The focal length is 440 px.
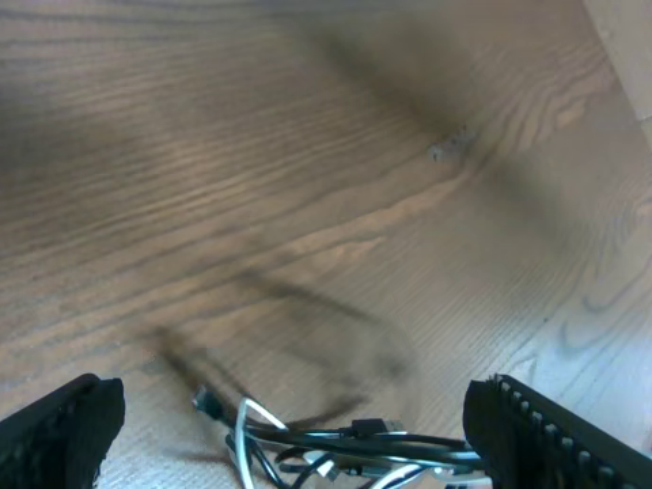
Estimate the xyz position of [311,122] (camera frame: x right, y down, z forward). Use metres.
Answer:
(-0.012, -0.094, 0.343)

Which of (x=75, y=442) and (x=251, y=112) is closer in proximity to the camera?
(x=75, y=442)

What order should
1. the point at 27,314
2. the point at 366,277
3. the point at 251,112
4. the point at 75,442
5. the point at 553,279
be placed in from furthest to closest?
the point at 553,279
the point at 366,277
the point at 251,112
the point at 27,314
the point at 75,442

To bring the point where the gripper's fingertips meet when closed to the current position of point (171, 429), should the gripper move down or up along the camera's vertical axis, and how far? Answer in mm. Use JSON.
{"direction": "down", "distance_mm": 68}

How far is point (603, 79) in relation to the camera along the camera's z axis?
0.72 meters

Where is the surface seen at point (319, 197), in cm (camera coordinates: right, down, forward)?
(-0.5, -3.5, 33.1)

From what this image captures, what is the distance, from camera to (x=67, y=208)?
0.748 ft

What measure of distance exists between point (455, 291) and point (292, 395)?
0.613 ft

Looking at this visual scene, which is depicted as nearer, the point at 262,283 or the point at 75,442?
the point at 75,442

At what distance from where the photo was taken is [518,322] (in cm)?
44.2

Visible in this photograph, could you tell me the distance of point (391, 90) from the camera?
1.342 ft

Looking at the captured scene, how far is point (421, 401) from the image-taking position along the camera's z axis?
345 mm

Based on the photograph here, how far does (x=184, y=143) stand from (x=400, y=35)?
0.27 m

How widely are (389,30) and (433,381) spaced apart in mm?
324

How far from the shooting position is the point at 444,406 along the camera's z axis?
0.36 m

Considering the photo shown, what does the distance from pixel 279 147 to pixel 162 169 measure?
8.9 cm

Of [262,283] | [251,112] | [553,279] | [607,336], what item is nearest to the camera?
[262,283]

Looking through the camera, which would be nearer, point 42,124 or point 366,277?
point 42,124

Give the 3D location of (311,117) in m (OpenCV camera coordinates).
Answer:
(-0.012, -0.099, 0.345)

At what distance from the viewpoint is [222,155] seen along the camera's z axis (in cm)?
29.1

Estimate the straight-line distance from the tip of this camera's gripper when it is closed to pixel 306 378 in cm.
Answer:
20.4

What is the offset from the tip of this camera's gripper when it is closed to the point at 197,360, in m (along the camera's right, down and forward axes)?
(-0.067, 0.034, 0.157)

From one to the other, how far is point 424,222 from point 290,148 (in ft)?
0.47

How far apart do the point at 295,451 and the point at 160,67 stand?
0.830ft

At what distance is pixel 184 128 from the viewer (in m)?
0.28

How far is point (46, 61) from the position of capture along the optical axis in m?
0.24

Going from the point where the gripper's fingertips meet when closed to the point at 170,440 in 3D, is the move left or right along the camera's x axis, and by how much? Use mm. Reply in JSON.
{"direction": "left", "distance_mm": 77}
